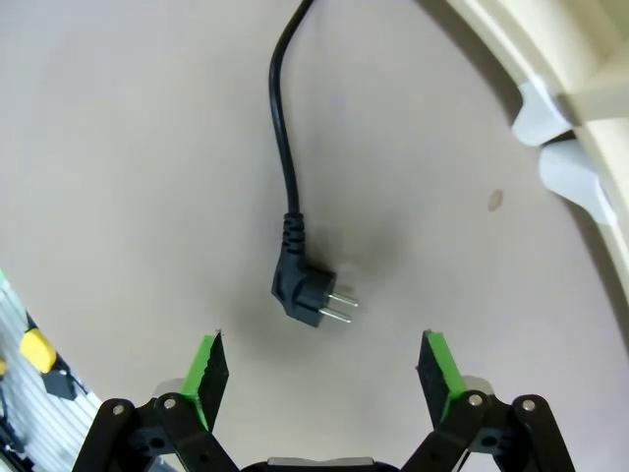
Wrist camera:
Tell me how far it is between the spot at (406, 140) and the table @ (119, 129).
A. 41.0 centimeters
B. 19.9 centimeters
B. 19.9 centimeters

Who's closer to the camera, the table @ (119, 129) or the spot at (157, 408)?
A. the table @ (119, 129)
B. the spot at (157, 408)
B. the spot at (157, 408)

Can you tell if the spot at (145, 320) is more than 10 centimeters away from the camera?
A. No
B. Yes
B. Yes

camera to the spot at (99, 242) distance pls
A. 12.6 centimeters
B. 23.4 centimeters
B. 23.4 centimeters

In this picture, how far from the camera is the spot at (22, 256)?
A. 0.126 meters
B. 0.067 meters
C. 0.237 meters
C. 0.237 meters

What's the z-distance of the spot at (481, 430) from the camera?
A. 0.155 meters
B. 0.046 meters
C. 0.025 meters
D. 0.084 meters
D. 0.084 meters

